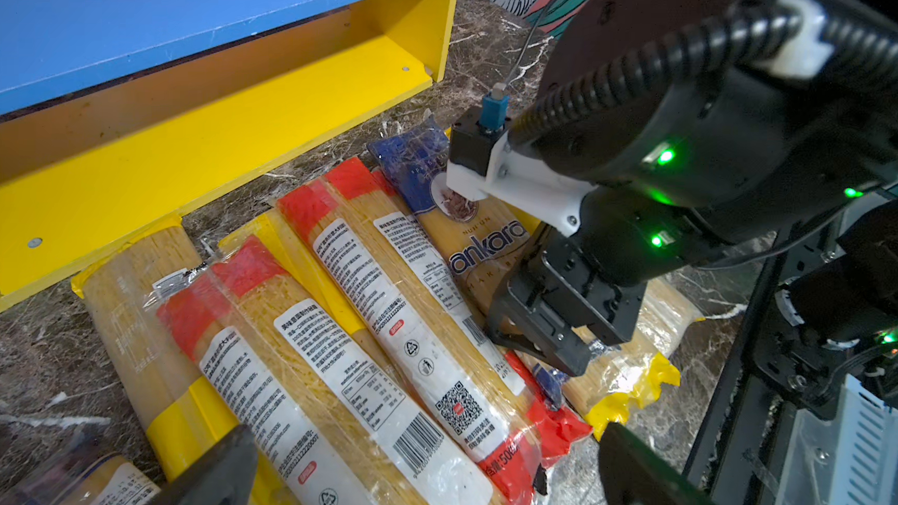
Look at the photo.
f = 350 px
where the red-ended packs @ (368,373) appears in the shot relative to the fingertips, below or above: above
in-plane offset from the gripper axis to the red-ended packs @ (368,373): 3.6 centimeters left, 8.0 centimeters down
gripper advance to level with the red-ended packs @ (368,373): 10.0 centimeters
